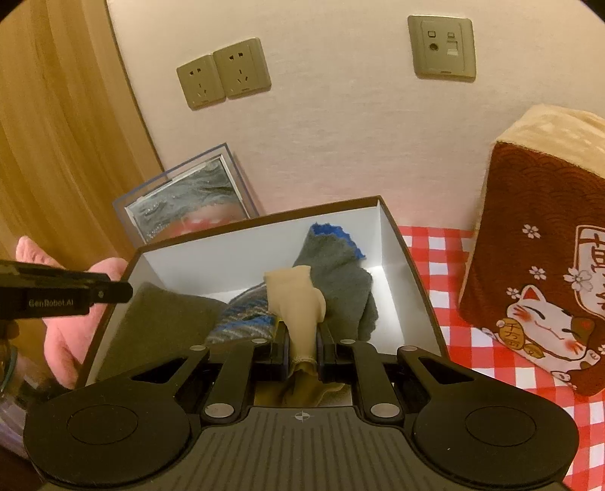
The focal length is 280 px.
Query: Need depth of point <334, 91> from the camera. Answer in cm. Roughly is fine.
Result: 35 cm
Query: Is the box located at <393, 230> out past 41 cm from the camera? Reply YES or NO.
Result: NO
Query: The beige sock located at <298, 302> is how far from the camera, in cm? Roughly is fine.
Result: 13 cm
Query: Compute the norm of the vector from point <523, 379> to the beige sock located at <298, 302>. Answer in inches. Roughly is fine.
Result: 11 in
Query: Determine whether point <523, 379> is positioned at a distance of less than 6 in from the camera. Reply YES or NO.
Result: NO
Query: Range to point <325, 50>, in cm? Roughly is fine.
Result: 31 cm
